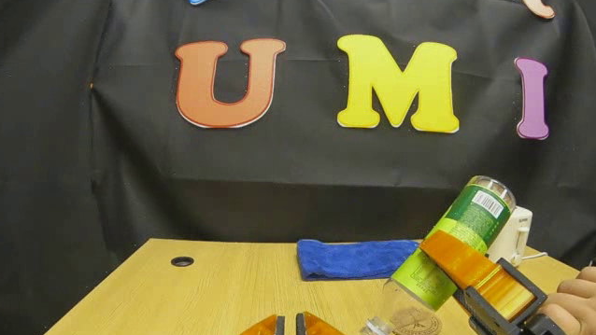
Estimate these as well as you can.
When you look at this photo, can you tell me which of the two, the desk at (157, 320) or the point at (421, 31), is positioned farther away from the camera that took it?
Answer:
The point at (421, 31).
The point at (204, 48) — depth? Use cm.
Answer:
79.2 cm.
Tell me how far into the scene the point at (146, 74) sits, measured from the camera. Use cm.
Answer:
76.7 cm.
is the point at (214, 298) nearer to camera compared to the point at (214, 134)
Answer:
Yep.
